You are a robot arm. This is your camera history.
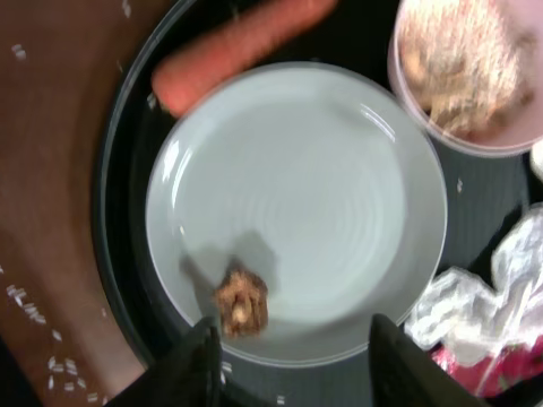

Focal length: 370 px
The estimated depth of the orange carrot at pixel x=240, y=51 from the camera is 8 inches.
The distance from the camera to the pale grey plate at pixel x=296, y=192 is 10 inches.
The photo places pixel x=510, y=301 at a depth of 9 inches.
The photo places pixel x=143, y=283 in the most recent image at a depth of 10 inches.
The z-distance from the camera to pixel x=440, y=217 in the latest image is 9 inches.
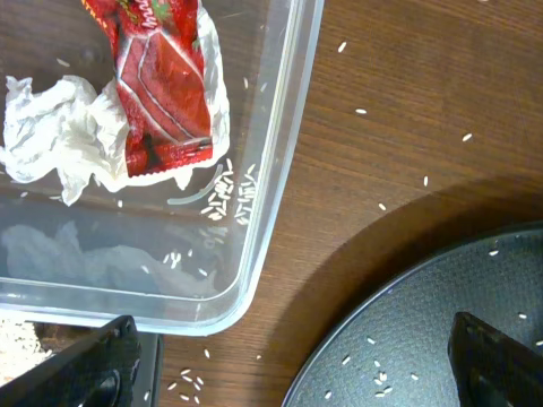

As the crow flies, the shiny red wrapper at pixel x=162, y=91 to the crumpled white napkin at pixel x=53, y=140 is 3 inches.
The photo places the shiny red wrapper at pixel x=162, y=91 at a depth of 7 inches.
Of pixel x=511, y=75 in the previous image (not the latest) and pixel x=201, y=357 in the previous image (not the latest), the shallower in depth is pixel x=201, y=357 in the previous image (not the latest).
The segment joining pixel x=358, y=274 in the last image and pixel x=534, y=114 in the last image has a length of 6 inches.
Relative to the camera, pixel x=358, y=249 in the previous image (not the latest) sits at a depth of 10 inches.
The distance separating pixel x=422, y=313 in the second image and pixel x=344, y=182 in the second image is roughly 4 inches.
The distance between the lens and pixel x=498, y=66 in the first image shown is 8 inches.
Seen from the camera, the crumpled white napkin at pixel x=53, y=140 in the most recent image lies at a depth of 8 inches.
